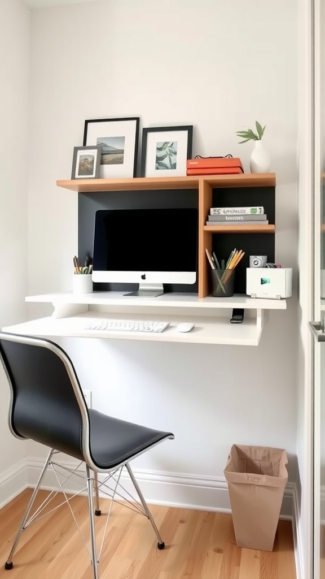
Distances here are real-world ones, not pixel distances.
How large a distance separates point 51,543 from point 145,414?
680 mm

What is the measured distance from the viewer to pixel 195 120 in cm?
228

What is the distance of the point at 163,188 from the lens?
2.27m

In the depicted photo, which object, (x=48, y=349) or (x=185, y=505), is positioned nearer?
(x=48, y=349)

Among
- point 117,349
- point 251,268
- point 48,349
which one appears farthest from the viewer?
point 117,349

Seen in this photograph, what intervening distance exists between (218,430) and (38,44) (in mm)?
2075

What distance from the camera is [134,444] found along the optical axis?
69.6 inches

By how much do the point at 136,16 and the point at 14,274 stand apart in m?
1.36

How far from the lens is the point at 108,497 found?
241cm

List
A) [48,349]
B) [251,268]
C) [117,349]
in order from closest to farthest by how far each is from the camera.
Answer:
1. [48,349]
2. [251,268]
3. [117,349]

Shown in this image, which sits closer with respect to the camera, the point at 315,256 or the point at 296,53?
the point at 315,256

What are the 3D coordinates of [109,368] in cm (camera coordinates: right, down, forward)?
(-26, 39, 242)

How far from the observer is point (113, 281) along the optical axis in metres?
2.22

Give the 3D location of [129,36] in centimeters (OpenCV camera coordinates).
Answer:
(-16, -120, 235)

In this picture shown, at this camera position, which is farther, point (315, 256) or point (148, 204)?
point (148, 204)

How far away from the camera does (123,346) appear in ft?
7.87

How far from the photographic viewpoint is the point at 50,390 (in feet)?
5.40

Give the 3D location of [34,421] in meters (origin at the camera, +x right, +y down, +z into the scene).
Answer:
(-0.45, 0.46, 1.72)

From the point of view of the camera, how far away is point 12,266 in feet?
7.79

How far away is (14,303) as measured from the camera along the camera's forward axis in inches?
94.8

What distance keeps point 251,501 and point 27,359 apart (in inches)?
41.3

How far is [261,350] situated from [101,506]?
106 cm

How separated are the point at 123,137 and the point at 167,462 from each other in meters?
1.56
